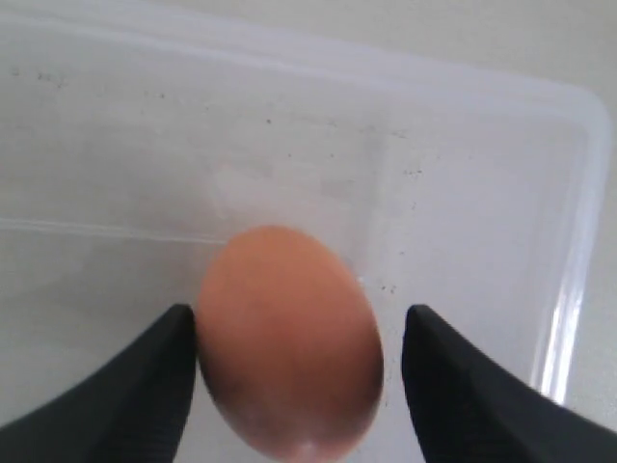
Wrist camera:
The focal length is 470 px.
Q1. How far does the point at (x=20, y=426) lie from the point of view of this shot? A rough figure will do. Answer in a sentence.
A1. The z-distance from the camera to the point at (x=20, y=426) is 7 cm.

Q2. What is the direct line distance between the box wall at (x=570, y=241) and the egg at (x=290, y=343)? A rough figure will do. Answer in a sentence.
A2. The real-world distance between the box wall at (x=570, y=241) and the egg at (x=290, y=343) is approximately 12 cm.

Q3. Let me know the depth of the point at (x=414, y=89). A rough figure will do. Answer in a sentence.
A3. The point at (x=414, y=89) lies at roughly 14 cm from the camera.

Q4. Where along the depth axis is the box wall at (x=570, y=241), counting from the camera? A rough figure will do. Answer in a sentence.
A4. Relative to the camera, the box wall at (x=570, y=241) sits at a depth of 17 cm.

